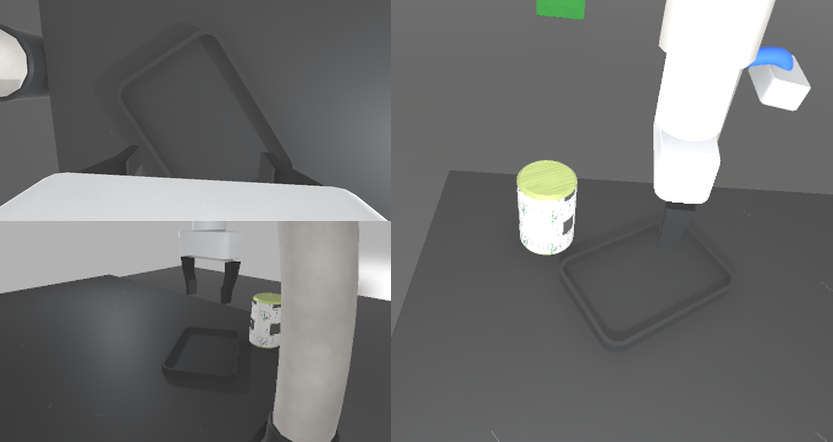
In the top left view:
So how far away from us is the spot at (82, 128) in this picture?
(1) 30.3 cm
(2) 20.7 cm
(1)
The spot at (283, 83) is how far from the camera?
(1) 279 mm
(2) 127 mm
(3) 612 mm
(1)
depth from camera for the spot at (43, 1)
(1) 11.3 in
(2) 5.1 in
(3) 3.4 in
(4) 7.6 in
(1)
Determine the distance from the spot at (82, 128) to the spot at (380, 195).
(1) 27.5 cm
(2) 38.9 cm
(2)
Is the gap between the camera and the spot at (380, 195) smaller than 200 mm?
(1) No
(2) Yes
(1)
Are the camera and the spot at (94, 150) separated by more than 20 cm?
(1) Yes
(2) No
(1)
